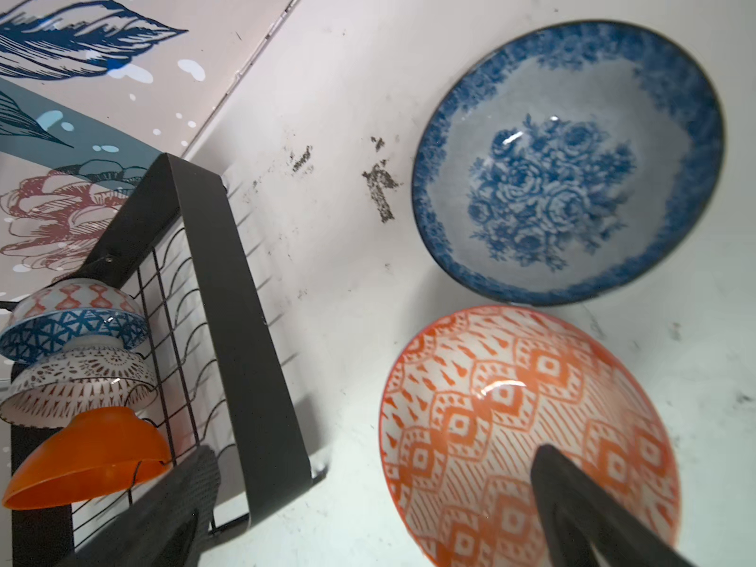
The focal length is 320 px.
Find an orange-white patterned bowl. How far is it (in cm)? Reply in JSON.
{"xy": [502, 382], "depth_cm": 17.6}
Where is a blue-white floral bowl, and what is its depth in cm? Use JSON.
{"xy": [571, 148], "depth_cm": 17.3}
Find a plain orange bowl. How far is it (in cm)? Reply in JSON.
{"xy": [108, 451], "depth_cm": 26.2}
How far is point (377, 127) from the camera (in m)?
0.25
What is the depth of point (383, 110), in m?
0.25
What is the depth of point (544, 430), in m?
0.17
